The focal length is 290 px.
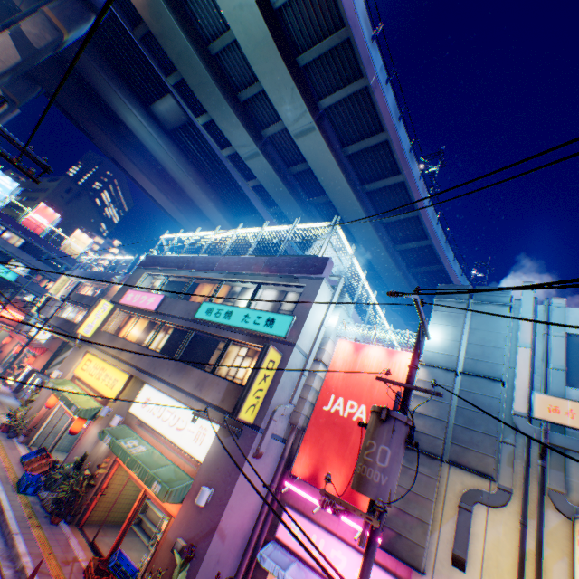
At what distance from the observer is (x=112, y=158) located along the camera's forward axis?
121 ft

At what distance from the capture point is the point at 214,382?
11.3 metres

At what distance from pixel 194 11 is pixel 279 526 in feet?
85.8

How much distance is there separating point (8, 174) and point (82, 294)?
2888 inches

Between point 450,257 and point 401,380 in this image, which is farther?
point 450,257

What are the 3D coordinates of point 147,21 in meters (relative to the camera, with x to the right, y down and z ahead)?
(-8.58, -16.16, 17.44)

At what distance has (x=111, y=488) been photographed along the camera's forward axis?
11953 mm

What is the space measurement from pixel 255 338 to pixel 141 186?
124 ft

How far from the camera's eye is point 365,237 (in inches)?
1014

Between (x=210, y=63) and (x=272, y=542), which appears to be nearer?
(x=272, y=542)

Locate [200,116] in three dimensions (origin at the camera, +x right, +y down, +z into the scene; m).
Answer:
(-7.39, -14.37, 24.02)

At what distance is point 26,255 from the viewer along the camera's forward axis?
1666 inches

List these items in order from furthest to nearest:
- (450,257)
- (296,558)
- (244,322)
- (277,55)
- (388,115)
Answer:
(450,257), (388,115), (277,55), (244,322), (296,558)

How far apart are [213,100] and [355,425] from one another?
72.1ft

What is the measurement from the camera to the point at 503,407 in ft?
26.2

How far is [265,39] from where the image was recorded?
1568 centimetres

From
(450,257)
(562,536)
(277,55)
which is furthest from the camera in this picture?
(450,257)

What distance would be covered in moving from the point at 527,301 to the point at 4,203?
2276 inches

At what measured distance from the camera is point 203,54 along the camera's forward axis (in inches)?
724

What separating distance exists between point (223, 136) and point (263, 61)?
914 centimetres

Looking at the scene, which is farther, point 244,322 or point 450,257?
point 450,257

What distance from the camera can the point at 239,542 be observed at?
889 centimetres

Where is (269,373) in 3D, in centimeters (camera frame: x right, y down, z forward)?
(-70, 289, 998)
